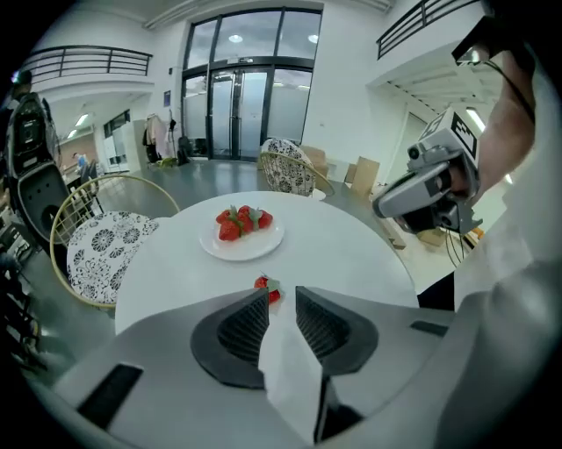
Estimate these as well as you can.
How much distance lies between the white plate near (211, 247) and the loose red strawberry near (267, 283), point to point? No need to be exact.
0.11 m
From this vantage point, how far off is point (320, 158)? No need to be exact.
2.28 m
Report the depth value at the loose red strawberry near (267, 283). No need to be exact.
0.15 m
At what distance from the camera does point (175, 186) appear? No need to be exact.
1.97 m
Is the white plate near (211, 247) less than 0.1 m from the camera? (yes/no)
No
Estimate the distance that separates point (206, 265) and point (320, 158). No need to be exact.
2.59 m
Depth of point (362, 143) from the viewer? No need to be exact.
2.56 m
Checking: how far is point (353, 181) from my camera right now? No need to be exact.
3.05 m
